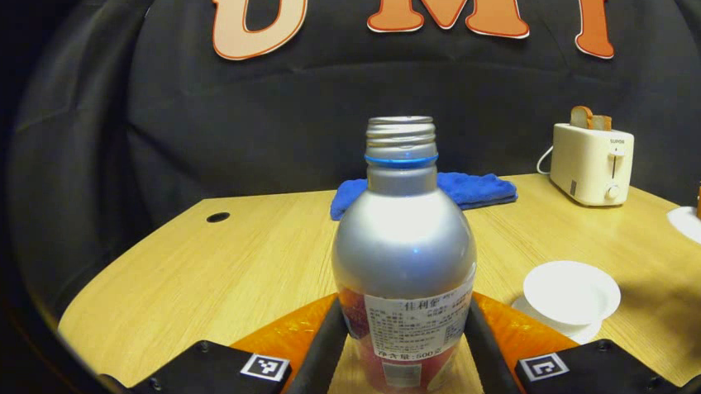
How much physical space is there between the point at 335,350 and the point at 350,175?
0.495m

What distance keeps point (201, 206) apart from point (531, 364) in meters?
0.689

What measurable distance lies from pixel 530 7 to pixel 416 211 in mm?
661

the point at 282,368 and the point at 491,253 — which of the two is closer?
the point at 282,368

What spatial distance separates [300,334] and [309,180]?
1.681 feet

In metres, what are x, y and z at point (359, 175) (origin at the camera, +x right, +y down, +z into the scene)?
(0.019, -0.054, 0.580)

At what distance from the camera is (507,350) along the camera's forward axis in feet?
0.237

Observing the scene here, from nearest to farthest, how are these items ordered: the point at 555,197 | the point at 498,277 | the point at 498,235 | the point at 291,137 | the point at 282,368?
1. the point at 282,368
2. the point at 498,277
3. the point at 498,235
4. the point at 555,197
5. the point at 291,137

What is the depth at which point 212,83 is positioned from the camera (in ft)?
1.690

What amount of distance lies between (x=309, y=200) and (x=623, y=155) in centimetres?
62.6

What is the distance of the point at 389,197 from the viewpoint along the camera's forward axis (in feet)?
0.300

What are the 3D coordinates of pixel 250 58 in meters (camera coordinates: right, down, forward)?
(-0.237, -0.338, 0.483)

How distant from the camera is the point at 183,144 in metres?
0.583

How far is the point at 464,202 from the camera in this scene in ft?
1.379

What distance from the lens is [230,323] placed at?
0.713 feet

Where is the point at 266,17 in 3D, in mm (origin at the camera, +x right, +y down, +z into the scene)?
(-213, -440, 439)

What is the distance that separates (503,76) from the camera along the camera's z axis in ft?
1.440

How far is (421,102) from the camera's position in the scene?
0.488 meters

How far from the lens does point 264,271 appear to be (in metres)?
0.309

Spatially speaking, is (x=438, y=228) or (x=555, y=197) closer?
(x=438, y=228)

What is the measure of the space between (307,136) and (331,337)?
501 millimetres

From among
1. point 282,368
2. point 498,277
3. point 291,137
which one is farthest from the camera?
point 291,137

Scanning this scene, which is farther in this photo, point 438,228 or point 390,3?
point 390,3
